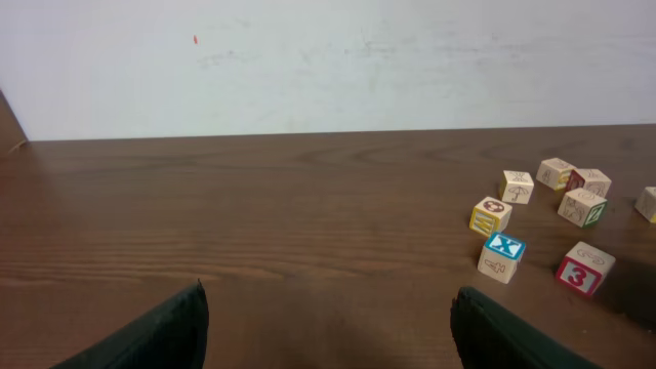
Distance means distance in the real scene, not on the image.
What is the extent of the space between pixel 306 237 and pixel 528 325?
1.006 ft

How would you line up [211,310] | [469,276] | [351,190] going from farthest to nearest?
[351,190] → [469,276] → [211,310]

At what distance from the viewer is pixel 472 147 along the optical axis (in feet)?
1.788

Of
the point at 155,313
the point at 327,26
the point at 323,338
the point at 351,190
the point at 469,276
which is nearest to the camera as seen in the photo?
the point at 155,313

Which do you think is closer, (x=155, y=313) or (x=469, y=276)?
(x=155, y=313)

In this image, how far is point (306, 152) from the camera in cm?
54.5

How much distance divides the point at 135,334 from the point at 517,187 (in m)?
0.422

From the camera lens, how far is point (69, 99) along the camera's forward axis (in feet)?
1.895

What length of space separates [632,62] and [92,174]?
0.884 m

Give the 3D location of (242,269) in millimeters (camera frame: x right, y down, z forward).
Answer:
(-88, 83, 330)

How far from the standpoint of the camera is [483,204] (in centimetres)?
35.7

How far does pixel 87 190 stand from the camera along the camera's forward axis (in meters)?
0.464

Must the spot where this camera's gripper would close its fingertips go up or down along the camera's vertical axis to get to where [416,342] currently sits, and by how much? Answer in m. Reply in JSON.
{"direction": "down", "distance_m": 0.089}

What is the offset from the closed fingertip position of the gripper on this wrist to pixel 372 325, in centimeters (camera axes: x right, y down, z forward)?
(3.5, 8.1, 17.7)

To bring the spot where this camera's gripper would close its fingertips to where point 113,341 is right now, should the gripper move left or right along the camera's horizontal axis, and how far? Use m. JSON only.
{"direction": "left", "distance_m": 0.040}

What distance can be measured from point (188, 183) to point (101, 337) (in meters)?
0.241

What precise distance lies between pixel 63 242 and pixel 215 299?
0.704 ft

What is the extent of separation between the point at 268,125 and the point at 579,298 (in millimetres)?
501

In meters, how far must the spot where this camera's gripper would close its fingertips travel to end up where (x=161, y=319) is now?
0.043

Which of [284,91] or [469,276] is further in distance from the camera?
[284,91]

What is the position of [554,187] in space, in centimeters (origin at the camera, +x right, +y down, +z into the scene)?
(29.0, 0.2, 42.8)

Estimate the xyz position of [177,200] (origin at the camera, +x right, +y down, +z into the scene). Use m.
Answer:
(-0.202, 0.020, 0.438)

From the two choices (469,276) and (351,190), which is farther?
(351,190)

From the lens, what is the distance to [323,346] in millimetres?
258

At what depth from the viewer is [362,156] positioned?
1.732ft

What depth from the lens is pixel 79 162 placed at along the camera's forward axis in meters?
0.539

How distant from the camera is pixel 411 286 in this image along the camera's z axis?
0.305 m
